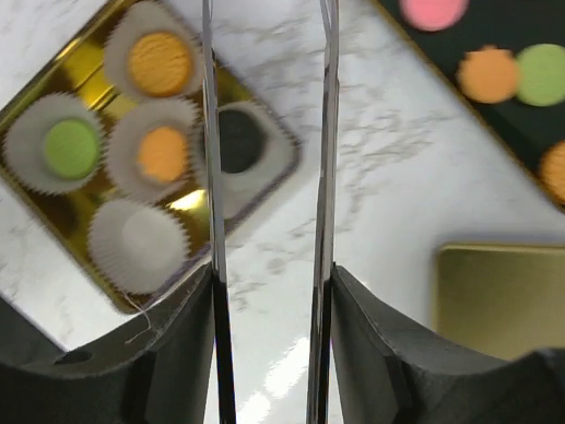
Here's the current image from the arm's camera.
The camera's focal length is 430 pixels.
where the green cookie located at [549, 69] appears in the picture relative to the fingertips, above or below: above
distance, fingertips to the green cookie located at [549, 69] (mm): 285
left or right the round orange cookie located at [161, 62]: left
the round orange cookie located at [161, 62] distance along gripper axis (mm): 218
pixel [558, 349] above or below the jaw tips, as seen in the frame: below
